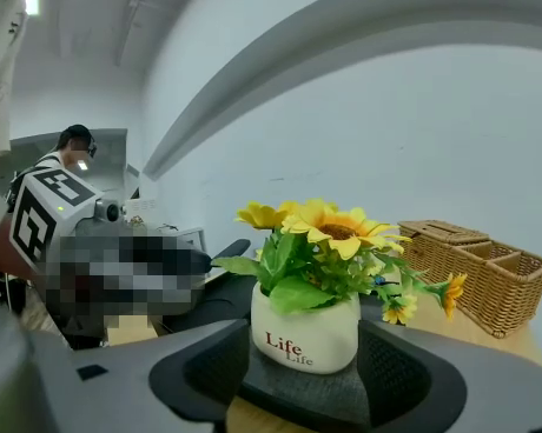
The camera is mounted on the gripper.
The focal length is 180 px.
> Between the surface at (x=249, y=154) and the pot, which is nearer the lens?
the pot
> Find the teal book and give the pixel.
This image doesn't seem to have a teal book in it.
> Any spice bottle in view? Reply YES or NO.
NO
